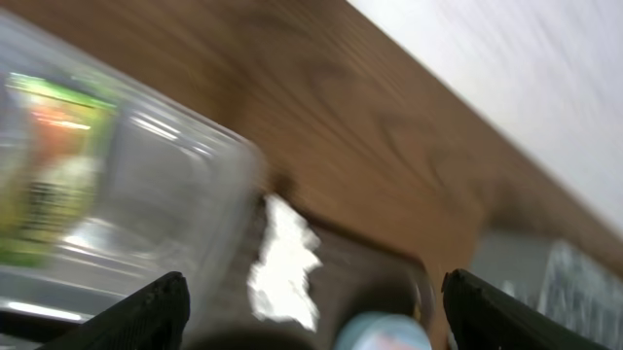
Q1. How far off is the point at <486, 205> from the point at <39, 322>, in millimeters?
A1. About 532 mm

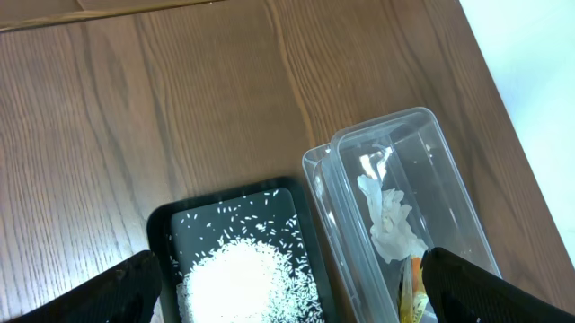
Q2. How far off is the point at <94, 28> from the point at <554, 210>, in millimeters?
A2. About 753 mm

